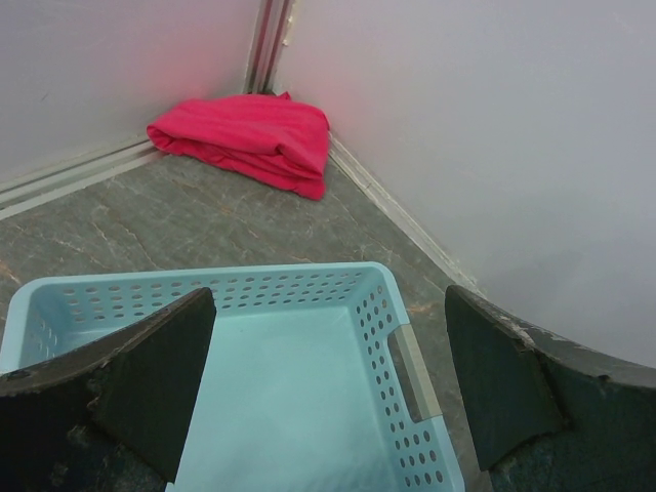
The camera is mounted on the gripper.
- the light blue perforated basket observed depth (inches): 14.3
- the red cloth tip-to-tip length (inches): 8.0
